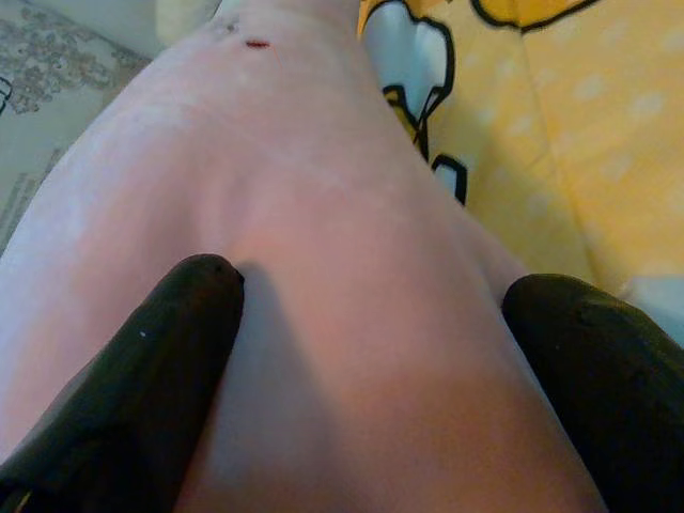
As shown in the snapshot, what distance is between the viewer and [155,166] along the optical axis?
0.125 meters

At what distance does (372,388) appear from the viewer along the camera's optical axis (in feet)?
0.260

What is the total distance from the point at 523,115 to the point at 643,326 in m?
0.136

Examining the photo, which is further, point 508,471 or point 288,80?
point 288,80

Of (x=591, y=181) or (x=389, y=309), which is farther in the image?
(x=591, y=181)

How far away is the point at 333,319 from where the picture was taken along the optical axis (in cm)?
8.9

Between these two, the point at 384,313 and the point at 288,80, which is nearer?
the point at 384,313

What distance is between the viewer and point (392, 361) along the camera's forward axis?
81 millimetres

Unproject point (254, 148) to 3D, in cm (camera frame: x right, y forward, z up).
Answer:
(-2.5, 12.4, 3.1)

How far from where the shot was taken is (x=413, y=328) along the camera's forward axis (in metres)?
0.084

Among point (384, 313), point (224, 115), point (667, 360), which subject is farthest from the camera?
point (224, 115)

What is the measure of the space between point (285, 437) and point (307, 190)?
0.060 m

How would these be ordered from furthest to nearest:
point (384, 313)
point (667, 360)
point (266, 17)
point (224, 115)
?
point (266, 17), point (224, 115), point (384, 313), point (667, 360)

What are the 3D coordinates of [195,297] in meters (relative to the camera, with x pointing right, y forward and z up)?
(-0.027, 0.078, -0.008)

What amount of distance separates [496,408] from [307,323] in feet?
0.129

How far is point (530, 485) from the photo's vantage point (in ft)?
0.225

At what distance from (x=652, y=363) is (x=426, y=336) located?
3.5cm

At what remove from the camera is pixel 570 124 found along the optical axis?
0.163m

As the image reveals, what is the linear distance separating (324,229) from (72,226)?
72 millimetres

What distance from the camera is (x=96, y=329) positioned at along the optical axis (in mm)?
99

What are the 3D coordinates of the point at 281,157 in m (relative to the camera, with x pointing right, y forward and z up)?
(-0.017, 0.121, 0.027)

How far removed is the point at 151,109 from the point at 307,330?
0.099 metres

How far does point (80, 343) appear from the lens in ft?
0.317
